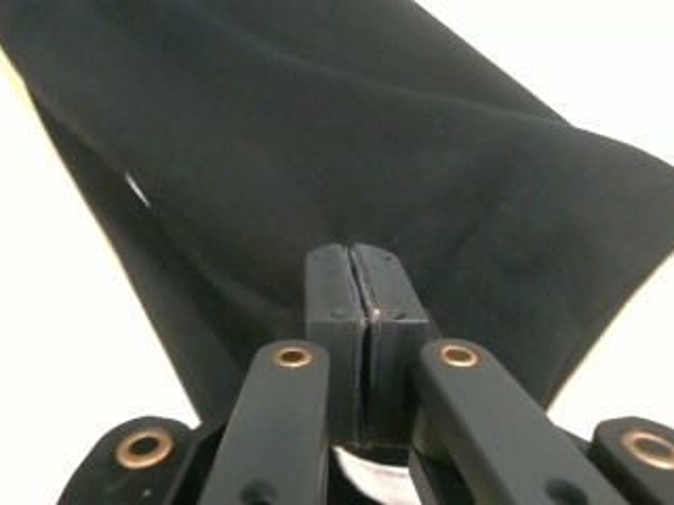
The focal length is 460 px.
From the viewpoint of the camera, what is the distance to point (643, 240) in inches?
7.50

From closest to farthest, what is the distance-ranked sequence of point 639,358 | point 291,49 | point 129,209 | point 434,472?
point 434,472 < point 639,358 < point 129,209 < point 291,49

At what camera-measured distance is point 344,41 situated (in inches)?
9.03

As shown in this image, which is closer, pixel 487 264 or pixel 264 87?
pixel 487 264

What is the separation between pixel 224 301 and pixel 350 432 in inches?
4.20

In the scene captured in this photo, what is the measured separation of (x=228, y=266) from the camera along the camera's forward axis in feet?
0.59

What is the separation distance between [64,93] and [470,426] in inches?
9.26

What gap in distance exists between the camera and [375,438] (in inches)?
3.25

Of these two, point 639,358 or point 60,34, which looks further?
point 60,34

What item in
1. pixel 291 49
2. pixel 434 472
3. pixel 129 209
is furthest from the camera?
pixel 291 49

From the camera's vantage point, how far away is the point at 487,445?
0.06 metres

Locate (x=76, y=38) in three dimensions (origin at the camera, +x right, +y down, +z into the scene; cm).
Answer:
(-13.3, -11.0, 22.4)

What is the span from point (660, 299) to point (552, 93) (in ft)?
0.36

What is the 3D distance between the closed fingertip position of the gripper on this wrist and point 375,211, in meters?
0.09

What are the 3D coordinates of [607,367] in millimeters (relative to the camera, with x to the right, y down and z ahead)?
(93, 40, 165)

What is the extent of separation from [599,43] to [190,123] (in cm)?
22.4

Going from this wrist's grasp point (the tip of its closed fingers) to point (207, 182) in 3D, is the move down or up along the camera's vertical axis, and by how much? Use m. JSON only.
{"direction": "up", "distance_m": 0.036}

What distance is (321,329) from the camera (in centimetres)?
8.1

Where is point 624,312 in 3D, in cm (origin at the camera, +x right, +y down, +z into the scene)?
(10.6, 2.2, 17.6)

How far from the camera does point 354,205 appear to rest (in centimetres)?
19.5

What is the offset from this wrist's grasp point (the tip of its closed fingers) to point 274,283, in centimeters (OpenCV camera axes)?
(-2.5, 0.5, 6.5)

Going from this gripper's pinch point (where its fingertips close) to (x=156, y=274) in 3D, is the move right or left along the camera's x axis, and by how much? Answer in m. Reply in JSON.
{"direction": "left", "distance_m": 0.074}

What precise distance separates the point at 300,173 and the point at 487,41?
13.5 centimetres

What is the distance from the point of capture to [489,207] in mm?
195

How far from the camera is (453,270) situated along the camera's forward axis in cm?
18.5

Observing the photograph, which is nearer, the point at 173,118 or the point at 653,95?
the point at 173,118

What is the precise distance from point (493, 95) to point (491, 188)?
52mm
